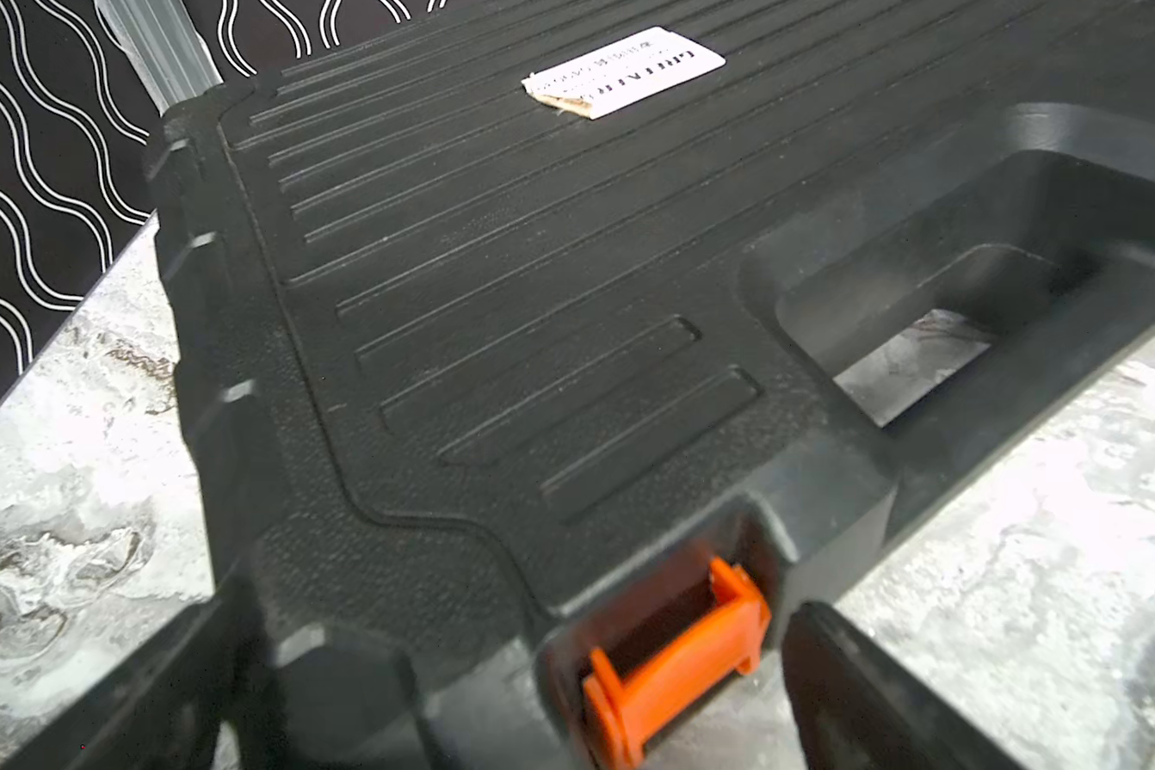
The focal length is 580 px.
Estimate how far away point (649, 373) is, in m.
0.118
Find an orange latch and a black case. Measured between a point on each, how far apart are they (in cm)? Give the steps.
Orange latch: at (643, 700), depth ≈ 9.5 cm
Black case: at (522, 321), depth ≈ 13.2 cm
Difference in the image plane ≈ 6.1 cm
Depth difference = 13.2 − 9.5 = 3.7 cm
Distance = √(difference in the image plane² + depth difference²) = √(6.1² + 3.7²) = 7.1 cm
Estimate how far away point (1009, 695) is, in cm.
14.1
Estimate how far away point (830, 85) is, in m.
0.182
